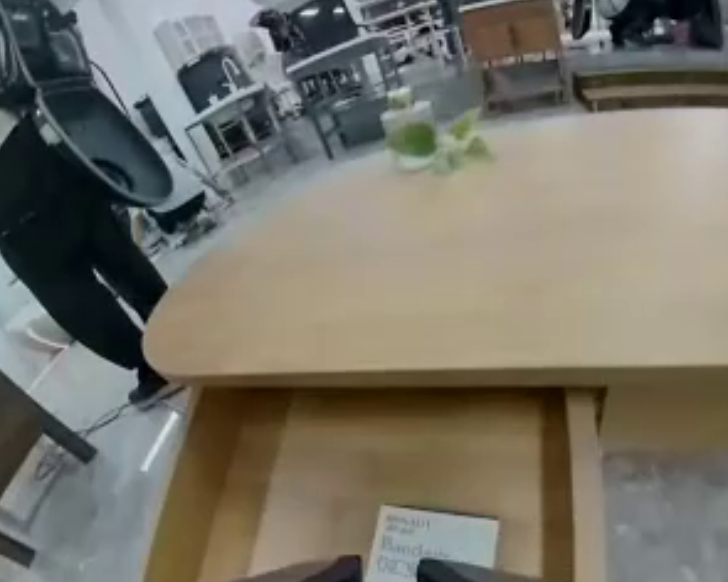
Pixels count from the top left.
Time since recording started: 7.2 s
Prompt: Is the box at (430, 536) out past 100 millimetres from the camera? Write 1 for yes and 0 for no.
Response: 1

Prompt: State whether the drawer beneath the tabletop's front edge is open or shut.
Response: The drawer is open.

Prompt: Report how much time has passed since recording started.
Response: 7.2 s have passed since recording started.

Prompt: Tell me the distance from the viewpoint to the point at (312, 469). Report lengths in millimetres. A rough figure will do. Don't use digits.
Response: three hundred six millimetres

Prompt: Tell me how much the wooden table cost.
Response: I can't tell the table's price from the photo.

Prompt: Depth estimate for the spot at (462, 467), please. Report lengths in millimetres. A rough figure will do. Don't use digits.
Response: two hundred fifty-seven millimetres

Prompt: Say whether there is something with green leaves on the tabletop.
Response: Yes, there is something with green leaves on the tabletop.

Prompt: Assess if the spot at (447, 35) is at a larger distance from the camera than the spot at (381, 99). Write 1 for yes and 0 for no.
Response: 1

